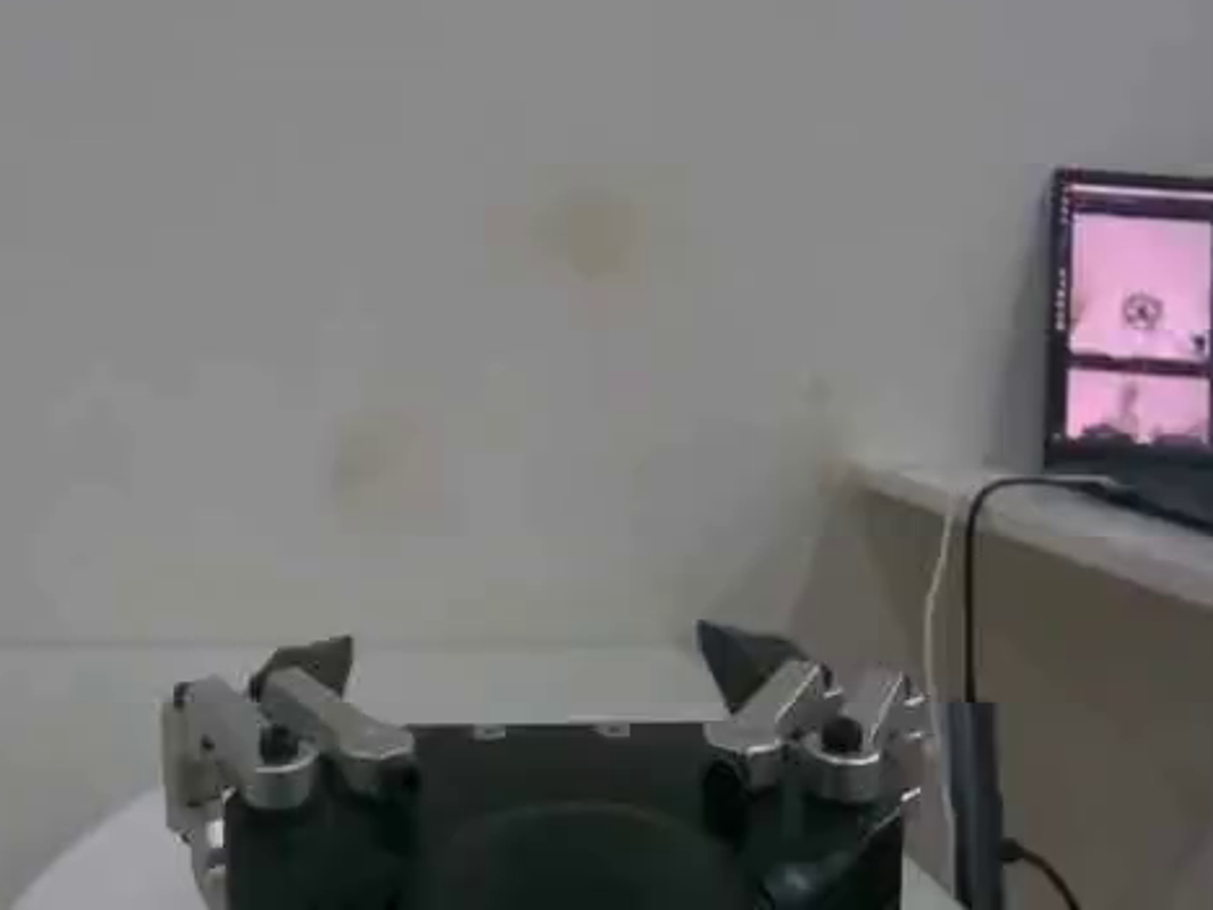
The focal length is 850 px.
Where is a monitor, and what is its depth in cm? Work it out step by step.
Pixel: (1183, 322)
Edge pixels: (1178, 463), (1183, 178)
Apparent span = sqrt((1183 - 1178)**2 + (463 - 178)**2) = 285 px
True span ~ 22.8 cm
Depth = focal length * true span / apparent span = 850 * 22.8 / 285 = 68.0 cm
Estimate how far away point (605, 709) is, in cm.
55.7
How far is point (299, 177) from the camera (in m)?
0.58
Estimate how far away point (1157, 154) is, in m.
0.68
